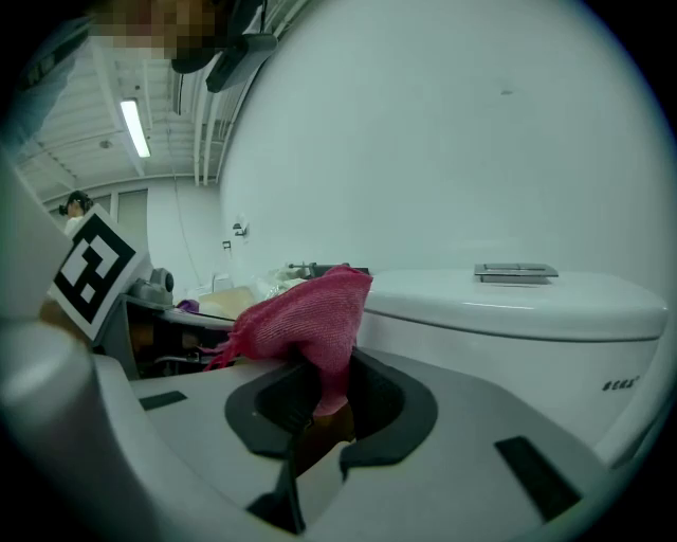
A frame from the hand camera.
point (284, 176) range from camera	712 millimeters
depth reading for the pink cloth located at (308, 317)	83 millimeters
measured depth of point (326, 312)	86 millimeters
depth of point (463, 308)	109 millimeters
